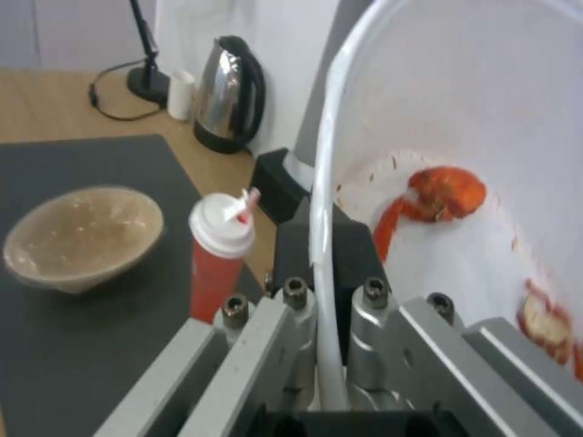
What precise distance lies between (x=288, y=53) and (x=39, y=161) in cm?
60.1

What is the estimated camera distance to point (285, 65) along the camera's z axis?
81.1 centimetres

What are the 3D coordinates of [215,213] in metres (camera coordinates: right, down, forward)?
(-0.106, -0.004, 0.404)

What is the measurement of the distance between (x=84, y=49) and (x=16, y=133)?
737mm

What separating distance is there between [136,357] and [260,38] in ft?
2.323

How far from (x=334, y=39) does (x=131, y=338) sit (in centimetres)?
64.4

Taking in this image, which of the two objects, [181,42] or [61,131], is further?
[181,42]

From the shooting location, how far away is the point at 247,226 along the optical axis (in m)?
0.412

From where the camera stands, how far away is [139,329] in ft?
1.550

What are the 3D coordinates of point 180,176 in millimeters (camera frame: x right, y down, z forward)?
(-283, -77, 746)

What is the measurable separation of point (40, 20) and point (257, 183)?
103.3 cm

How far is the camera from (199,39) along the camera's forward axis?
1.072 m

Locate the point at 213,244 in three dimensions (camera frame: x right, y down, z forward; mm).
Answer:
(-102, 27, 381)

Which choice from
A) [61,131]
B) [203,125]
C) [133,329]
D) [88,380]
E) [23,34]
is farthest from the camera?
[23,34]

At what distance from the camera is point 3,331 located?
40.1 cm

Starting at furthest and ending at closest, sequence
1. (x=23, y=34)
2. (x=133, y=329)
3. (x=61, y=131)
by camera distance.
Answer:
(x=23, y=34)
(x=61, y=131)
(x=133, y=329)

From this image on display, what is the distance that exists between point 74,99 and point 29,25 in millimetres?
586

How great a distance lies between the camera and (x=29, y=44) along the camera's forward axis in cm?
112.4

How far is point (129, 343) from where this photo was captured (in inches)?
17.81

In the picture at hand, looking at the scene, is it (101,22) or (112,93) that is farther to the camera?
(101,22)

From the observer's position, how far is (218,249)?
0.382m

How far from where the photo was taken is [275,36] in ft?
2.696

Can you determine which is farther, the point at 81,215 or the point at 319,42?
the point at 319,42
